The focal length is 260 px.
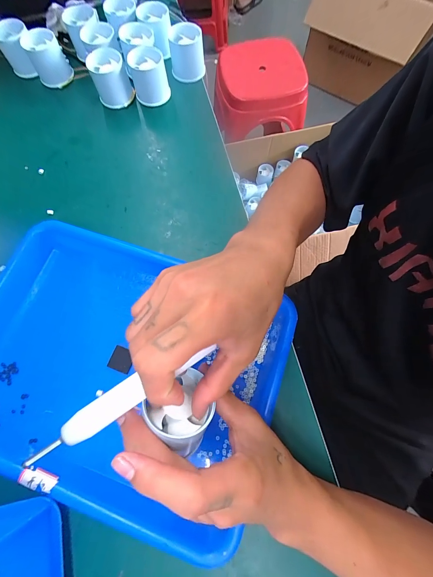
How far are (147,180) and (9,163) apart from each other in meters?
0.204

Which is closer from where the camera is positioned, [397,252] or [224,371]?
[224,371]

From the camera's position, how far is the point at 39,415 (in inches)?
10.69

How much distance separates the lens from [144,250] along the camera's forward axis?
303 millimetres

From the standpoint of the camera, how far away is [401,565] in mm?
188

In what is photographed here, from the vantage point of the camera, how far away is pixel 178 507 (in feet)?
0.425

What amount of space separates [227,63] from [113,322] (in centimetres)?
87.7

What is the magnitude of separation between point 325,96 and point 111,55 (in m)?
1.282

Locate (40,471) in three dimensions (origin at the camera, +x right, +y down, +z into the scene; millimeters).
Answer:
(-163, 170, 237)

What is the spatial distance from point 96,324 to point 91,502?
0.169m

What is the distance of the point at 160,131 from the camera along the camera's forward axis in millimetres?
401

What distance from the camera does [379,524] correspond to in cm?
20.6

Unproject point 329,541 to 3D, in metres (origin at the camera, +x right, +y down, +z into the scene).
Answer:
(0.086, 0.192, 0.194)

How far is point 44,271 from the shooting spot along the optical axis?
30.8 centimetres

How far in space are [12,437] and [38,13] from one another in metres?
0.661

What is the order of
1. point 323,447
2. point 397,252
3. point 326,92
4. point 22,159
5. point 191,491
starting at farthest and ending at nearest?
1. point 326,92
2. point 22,159
3. point 323,447
4. point 397,252
5. point 191,491

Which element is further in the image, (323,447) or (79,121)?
(79,121)

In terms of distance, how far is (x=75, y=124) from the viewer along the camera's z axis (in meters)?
0.394

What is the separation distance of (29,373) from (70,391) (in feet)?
0.170

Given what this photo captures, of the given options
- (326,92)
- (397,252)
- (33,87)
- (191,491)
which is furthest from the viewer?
(326,92)

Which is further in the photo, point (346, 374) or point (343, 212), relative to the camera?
point (346, 374)

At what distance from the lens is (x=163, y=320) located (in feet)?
0.485

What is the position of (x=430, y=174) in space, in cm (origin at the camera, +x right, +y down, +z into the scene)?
(15.7, -8.4, 18.8)
